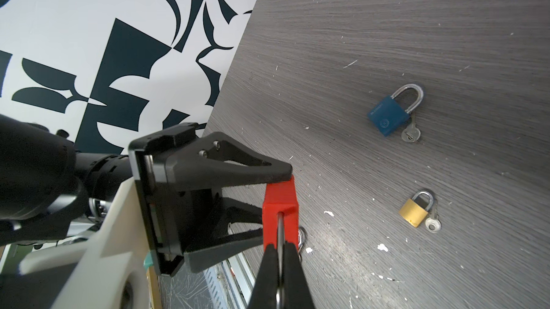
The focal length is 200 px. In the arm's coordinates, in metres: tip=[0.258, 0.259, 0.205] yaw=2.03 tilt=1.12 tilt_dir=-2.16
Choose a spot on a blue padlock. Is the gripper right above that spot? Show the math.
Blue padlock: at (388, 115)
Where the gripper would land: (409, 242)
Offset right in the image ≈ 0.014 m (measured parallel to the ground, though from here the point appears left of the landing spot)
Offset up in the image ≈ 0.129 m
Image right, in the arm's axes = (cos(yaw), sin(yaw)) = (cos(2.03), sin(2.03)) = (-0.443, 0.896)
Image up, in the arm's axes = (-sin(yaw), cos(yaw)) = (-0.896, -0.443)
Move = offset right · image right + offset up · image up = 0.014 · (-0.443, 0.896) + 0.129 · (-0.896, -0.443) = (-0.122, -0.045) m
New position = tip + move = (0.258, 0.259) + (-0.122, -0.045) = (0.136, 0.214) m
Length of the move = √((-0.122)² + (-0.045)²) = 0.130 m
Lined up (within 0.02 m)? 0.130 ≥ 0.02, so no
